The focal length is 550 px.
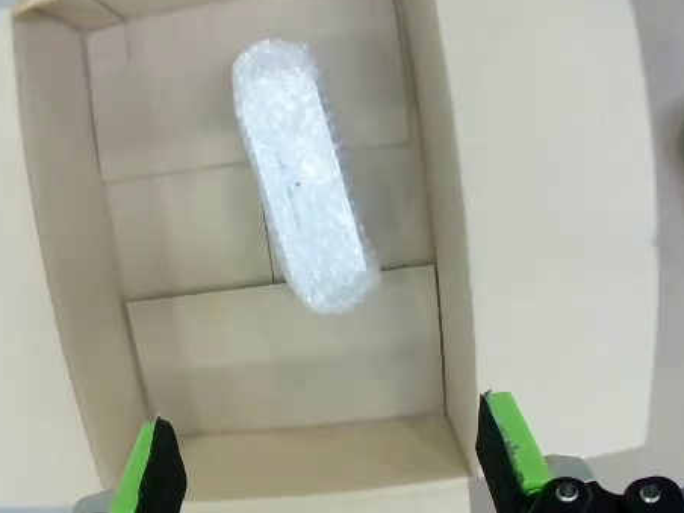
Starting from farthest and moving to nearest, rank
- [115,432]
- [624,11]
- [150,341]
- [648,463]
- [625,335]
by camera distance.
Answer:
[648,463] → [150,341] → [115,432] → [625,335] → [624,11]

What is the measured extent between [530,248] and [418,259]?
119mm

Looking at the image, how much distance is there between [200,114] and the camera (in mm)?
389

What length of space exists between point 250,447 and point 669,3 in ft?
1.673

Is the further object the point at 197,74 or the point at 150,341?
the point at 150,341

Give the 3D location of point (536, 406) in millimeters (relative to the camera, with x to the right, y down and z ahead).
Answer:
(123, 92, 320)

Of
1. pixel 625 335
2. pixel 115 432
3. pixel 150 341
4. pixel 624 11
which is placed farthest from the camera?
pixel 150 341

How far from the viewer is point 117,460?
0.362 metres

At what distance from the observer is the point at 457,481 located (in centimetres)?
34.1

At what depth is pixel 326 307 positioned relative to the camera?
34.8cm

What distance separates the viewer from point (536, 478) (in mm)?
103

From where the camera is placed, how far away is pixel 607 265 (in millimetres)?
299

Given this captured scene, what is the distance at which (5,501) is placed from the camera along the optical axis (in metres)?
0.322

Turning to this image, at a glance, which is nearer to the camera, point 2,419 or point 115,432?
point 2,419

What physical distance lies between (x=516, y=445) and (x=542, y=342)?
0.699 feet

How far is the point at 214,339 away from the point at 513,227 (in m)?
0.246

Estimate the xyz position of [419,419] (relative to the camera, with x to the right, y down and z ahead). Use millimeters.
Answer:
(64, 131, 424)

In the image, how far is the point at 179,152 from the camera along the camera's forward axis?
39.4 cm

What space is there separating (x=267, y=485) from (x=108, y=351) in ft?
0.501

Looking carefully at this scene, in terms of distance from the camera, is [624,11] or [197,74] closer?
[624,11]

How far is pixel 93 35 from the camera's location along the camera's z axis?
374 millimetres

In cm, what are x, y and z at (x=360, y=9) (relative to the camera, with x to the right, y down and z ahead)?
(1.6, -18.0, 37.4)

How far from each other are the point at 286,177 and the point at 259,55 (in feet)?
0.249
